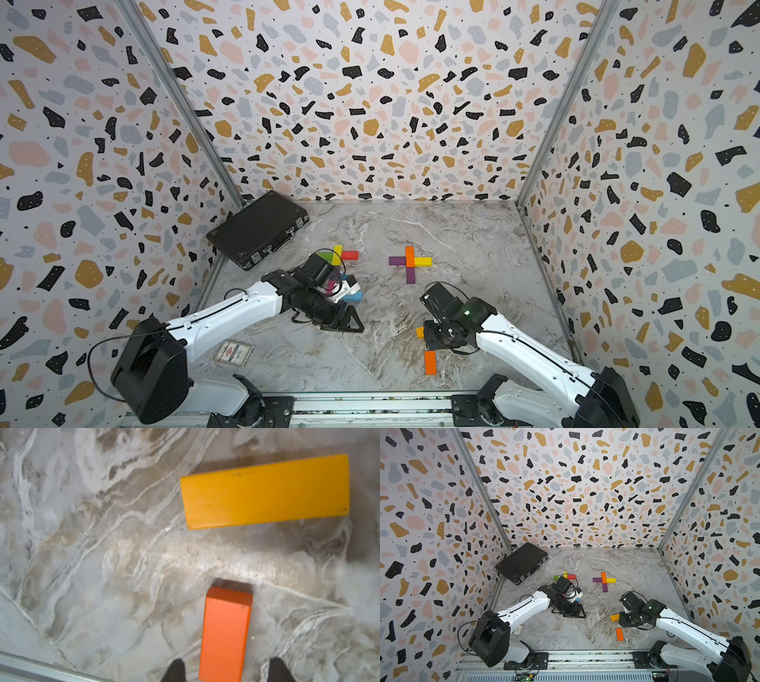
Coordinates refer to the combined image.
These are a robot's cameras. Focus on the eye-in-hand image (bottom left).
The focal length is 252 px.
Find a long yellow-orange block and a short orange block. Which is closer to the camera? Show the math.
Long yellow-orange block: pixel (265, 491), depth ≈ 13.6 cm
Short orange block: pixel (226, 636), depth ≈ 16.2 cm
Depths: 13.6 < 16.2
Answer: long yellow-orange block
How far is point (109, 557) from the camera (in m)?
0.179
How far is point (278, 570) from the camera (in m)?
0.161
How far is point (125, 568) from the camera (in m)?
0.179
